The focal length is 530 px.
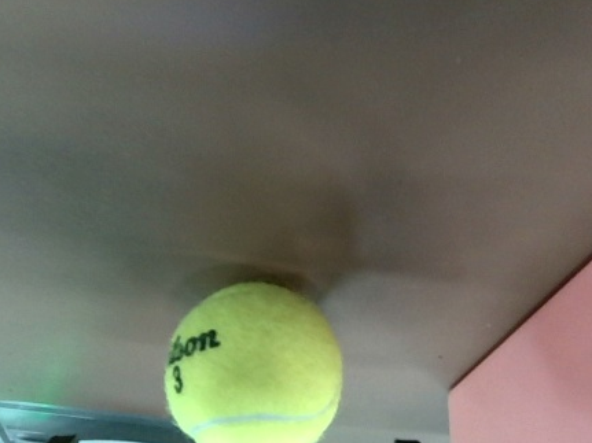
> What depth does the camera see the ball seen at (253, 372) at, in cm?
17.1 cm
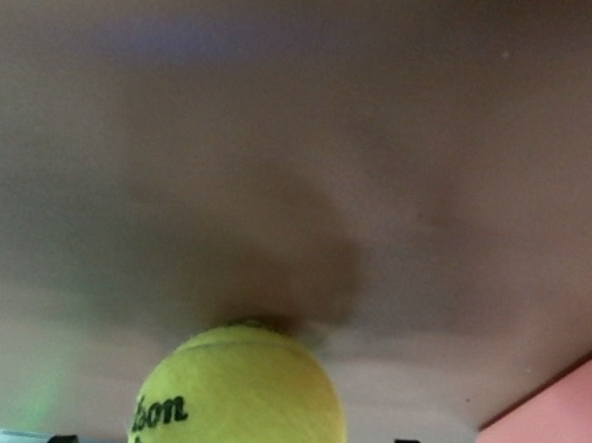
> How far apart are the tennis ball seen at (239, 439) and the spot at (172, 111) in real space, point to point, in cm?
8.2 cm
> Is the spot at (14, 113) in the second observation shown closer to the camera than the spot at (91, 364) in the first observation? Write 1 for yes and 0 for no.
1
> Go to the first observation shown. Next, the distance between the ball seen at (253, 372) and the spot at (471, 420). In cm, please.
12.8 cm
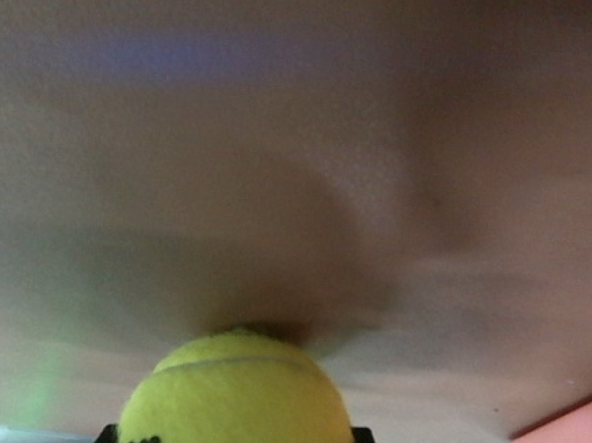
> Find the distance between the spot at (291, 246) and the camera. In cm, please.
10.8 cm
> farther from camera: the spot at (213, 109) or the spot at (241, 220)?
the spot at (241, 220)
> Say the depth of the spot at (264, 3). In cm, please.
6.6 cm
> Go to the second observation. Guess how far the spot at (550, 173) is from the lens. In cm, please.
11.4 cm
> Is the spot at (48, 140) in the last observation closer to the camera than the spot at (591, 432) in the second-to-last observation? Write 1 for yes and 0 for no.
1
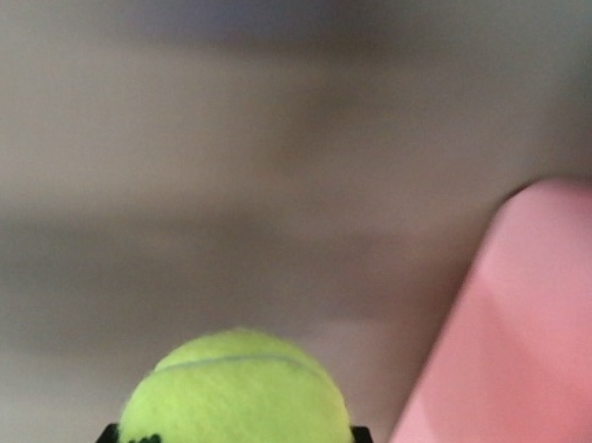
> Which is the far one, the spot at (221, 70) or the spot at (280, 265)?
the spot at (280, 265)
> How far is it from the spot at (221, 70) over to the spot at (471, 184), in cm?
8.8 cm
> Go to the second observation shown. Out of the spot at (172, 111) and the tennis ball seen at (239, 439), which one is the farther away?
the tennis ball seen at (239, 439)
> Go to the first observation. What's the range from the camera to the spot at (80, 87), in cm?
14.4 cm
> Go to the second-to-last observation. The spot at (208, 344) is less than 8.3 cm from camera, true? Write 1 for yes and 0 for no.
0
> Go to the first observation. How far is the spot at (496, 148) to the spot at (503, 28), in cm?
3.8 cm
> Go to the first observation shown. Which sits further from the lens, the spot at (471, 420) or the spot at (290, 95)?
the spot at (471, 420)
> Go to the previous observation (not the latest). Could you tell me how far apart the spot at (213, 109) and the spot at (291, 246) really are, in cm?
3.7 cm
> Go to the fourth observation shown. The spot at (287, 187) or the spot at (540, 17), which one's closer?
the spot at (540, 17)
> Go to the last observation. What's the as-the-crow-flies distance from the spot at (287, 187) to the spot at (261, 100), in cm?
3.1 cm
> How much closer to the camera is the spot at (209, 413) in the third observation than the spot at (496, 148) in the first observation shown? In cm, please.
4.1 cm
